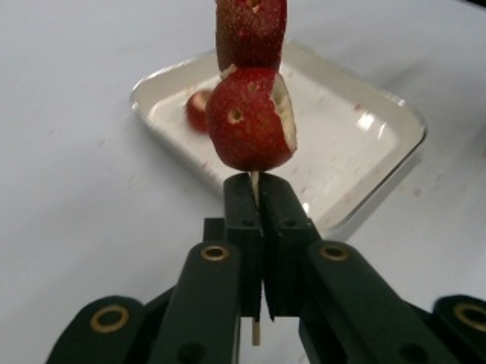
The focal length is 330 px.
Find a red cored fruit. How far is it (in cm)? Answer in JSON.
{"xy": [248, 109], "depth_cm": 7.5}
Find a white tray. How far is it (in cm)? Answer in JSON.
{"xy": [360, 132], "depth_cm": 22.5}
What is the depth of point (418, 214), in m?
0.187
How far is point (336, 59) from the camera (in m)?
0.294
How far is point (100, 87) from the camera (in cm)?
23.3
